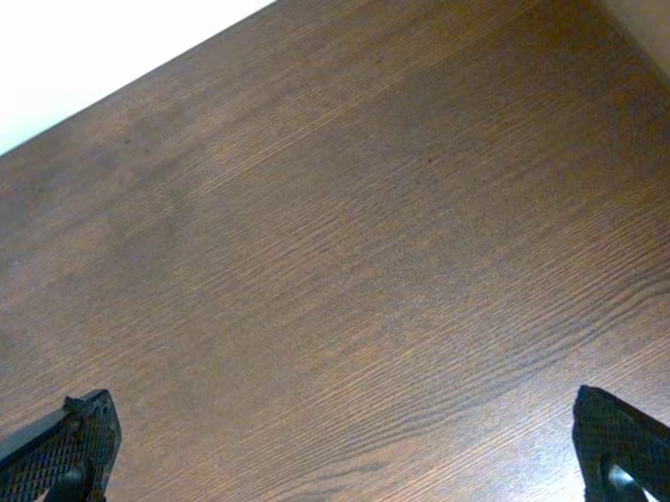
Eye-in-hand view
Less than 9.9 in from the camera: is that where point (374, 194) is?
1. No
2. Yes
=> 1. No
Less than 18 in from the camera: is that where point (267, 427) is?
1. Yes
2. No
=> 1. Yes
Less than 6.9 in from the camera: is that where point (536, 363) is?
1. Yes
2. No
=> 2. No
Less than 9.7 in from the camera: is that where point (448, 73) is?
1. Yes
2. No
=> 2. No
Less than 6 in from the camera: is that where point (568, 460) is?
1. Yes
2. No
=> 2. No
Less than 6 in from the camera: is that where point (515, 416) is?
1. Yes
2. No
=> 2. No
